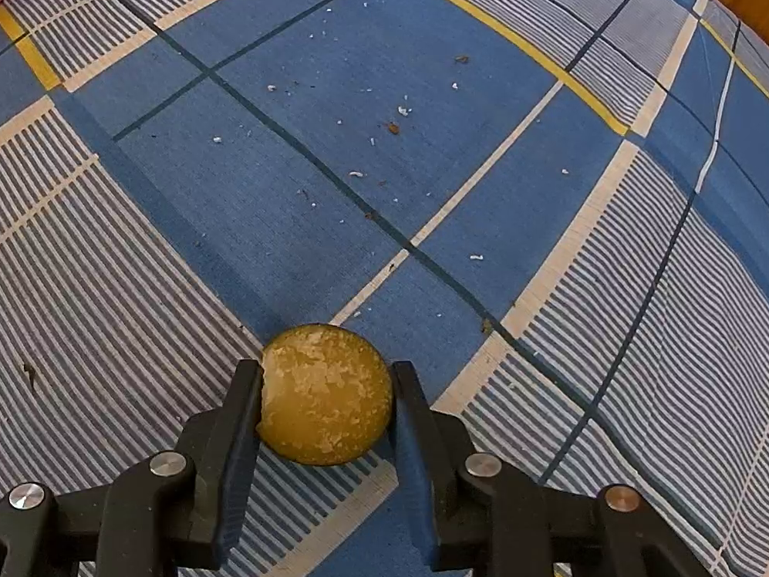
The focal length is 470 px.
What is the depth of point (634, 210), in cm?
15.2
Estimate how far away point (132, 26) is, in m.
0.17
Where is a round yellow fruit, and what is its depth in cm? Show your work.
Location: (327, 393)
Edge pixels: (322, 464), (330, 325)
Size in pixels = √((330 - 322)² + (464 - 325)²) = 139 px
Physical size ≈ 3.2 cm
Depth = focal length × physical size / size in pixels = 470 × 3.2 / 139 = 10.8 cm
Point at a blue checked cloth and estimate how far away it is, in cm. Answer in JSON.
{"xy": [349, 72], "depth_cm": 16.7}
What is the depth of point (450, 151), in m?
0.16
